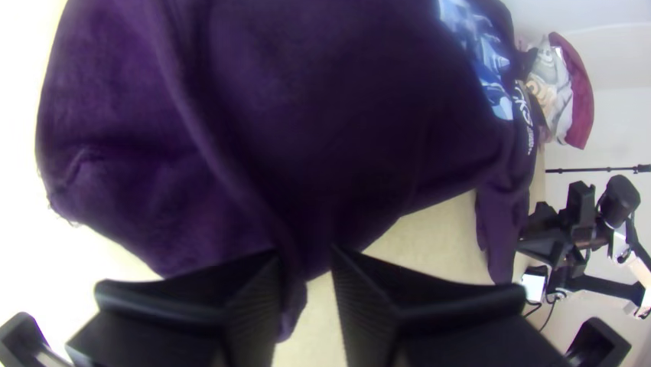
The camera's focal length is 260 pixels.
Prompt: Which one is farther, camera-wise: the spot at (493, 245) or the spot at (249, 182)?
Response: spot at (493, 245)

Prompt: Which is closest to the camera between the spot at (331, 358) and the spot at (482, 56)?
Response: spot at (331, 358)

Prompt: Report the depth value at the spot at (390, 165). Answer in centimeters. Just the number.
Response: 14.9

Prompt: What's the camera's distance to the spot at (499, 162) in centimeters? Just the number.
Response: 20.1

Prompt: Give the depth of the spot at (356, 110) relative to the camera. Answer in centimeters. Just the number.
Response: 14.1

